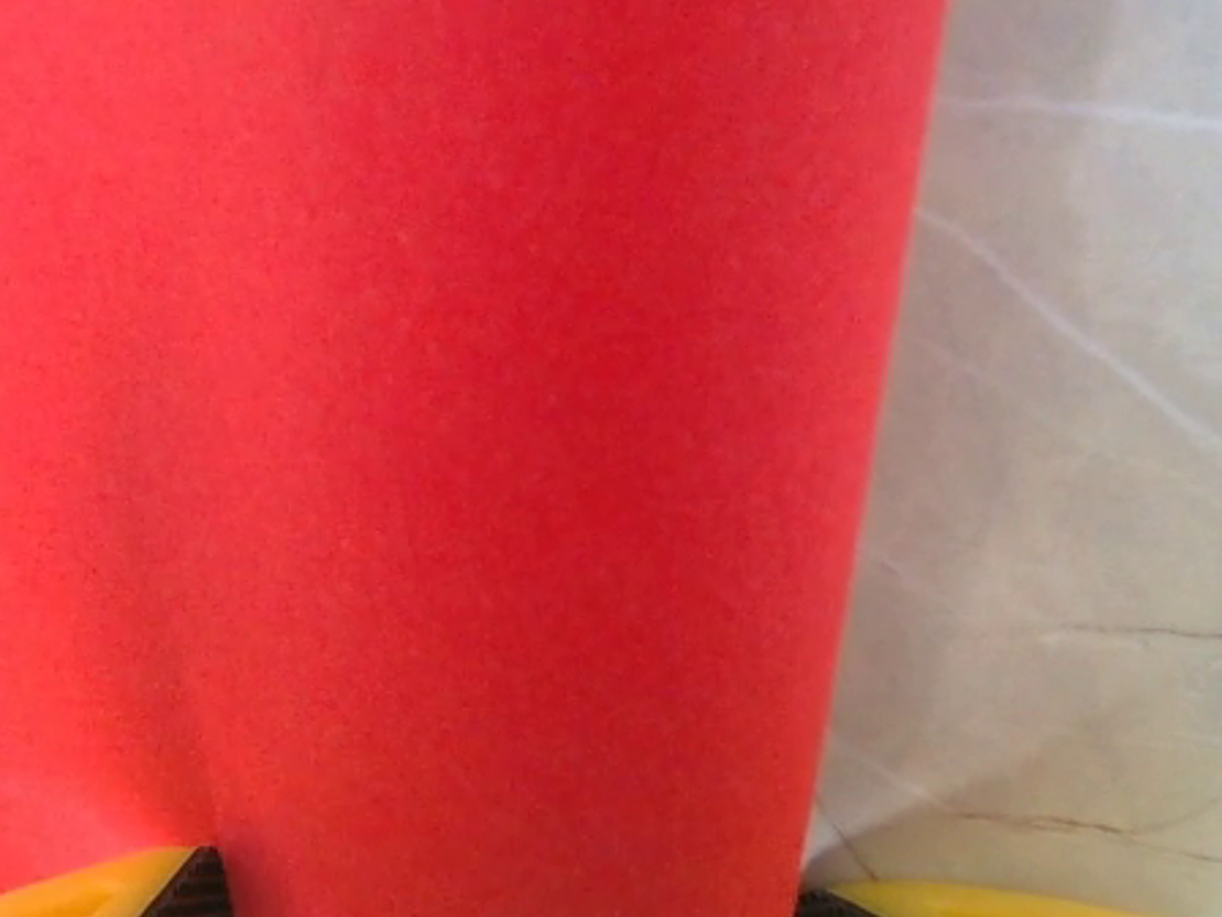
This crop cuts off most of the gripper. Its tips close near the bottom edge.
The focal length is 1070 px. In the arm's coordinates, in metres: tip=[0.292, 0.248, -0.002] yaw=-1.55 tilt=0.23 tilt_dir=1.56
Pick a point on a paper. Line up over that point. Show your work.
Paper: at (366, 330)
Spot straight below the gripper: (532, 899)
Error right in the picture: about -0.009 m
Error up in the picture: about 0.051 m
Picture right, in the arm's axes = (cos(yaw), sin(yaw)) = (cos(-1.55), sin(-1.55)) = (0.021, -1.000)
Picture up, in the arm's axes = (-sin(yaw), cos(yaw)) = (1.000, 0.021)
Move = error right * picture right + error up * picture up = -0.009 * (0.021, -1.000) + 0.051 * (1.000, 0.021) = (0.051, 0.010) m
Target = tip + move = (0.292, 0.248) + (0.051, 0.010) = (0.343, 0.258) m
Length of the move = sqrt(0.051^2 + 0.010^2) = 0.052 m
Lined up before moving (within 0.02 m)? 0.052 >= 0.02, so no
